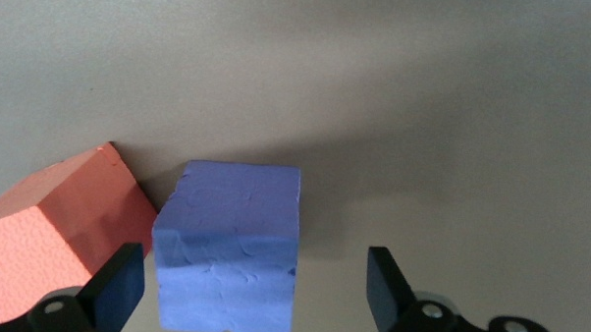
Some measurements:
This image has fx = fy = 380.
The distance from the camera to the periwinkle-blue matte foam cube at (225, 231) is 15 cm.
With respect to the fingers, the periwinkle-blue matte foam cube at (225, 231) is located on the left.
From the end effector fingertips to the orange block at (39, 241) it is 9 cm.
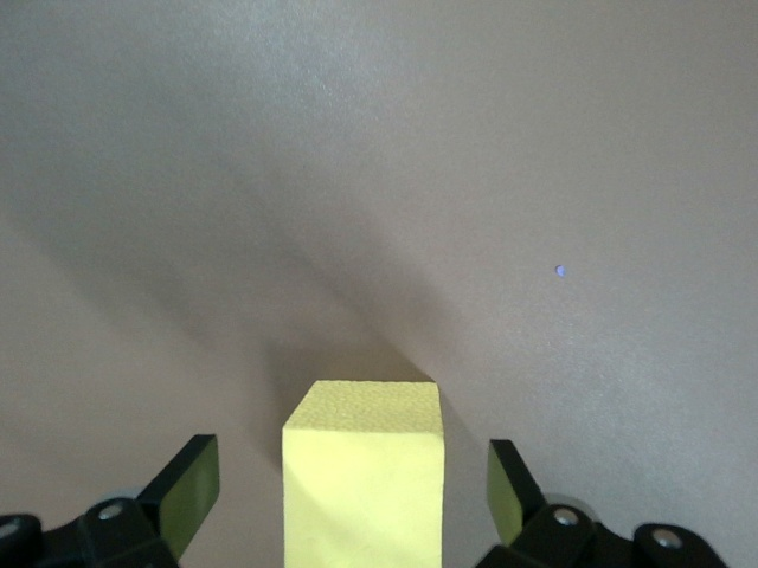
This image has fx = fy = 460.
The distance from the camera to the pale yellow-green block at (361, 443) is 16 cm.
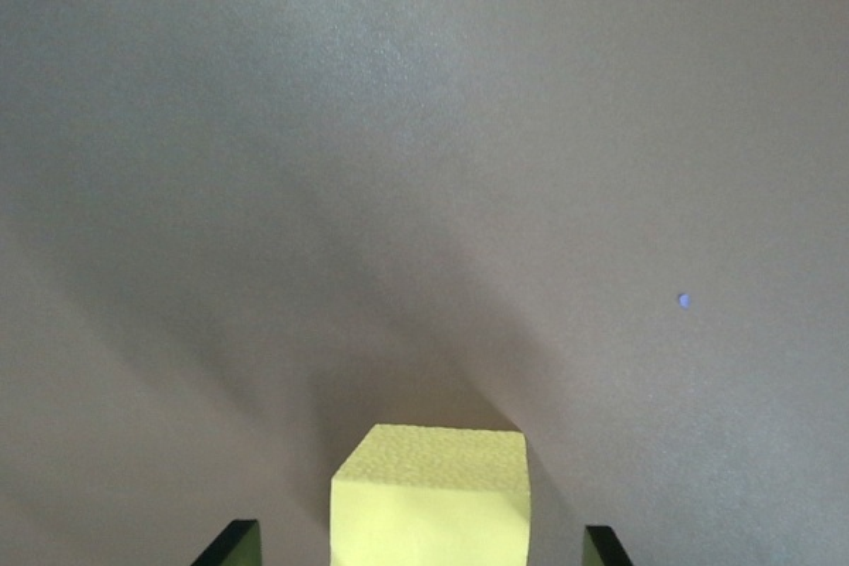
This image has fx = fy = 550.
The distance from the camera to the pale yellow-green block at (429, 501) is 16 cm.
